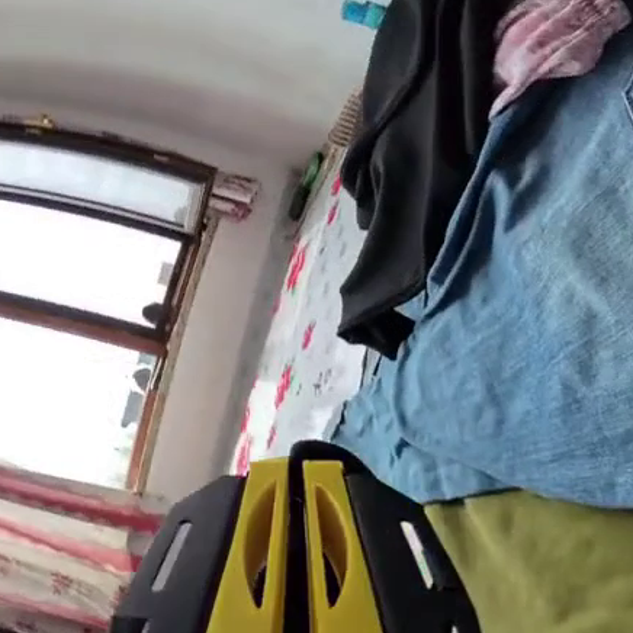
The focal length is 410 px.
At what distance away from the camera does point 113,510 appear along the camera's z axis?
1.44m

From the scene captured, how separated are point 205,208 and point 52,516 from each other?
4.990 ft

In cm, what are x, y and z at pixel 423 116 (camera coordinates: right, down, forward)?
(10.0, -19.4, 37.9)

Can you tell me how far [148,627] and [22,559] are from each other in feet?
6.54

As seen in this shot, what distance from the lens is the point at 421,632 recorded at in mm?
55

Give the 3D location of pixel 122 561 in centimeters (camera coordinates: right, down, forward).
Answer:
(-87.7, 103.9, 144.3)

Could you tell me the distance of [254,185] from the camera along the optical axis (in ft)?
5.90

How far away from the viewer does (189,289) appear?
1.82 meters

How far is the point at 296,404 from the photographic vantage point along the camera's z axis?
3.573 feet

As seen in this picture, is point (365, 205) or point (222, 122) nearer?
point (365, 205)

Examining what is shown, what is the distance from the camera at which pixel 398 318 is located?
53.9cm

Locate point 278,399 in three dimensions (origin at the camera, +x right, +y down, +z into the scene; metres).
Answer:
(-0.120, 0.257, 1.261)

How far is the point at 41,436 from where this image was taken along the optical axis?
5.297 ft

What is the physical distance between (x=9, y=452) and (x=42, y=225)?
113.4cm

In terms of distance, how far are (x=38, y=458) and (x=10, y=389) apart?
0.36 metres

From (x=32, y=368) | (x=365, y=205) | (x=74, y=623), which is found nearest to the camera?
(x=365, y=205)

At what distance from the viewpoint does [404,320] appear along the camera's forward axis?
53.9 cm

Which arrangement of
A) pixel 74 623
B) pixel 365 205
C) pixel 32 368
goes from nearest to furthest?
pixel 365 205 → pixel 74 623 → pixel 32 368

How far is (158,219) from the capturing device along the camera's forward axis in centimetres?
196.7

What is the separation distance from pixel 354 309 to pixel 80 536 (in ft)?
5.49

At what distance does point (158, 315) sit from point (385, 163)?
69.68 inches

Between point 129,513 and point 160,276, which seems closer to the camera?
point 129,513

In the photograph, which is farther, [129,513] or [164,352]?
[164,352]
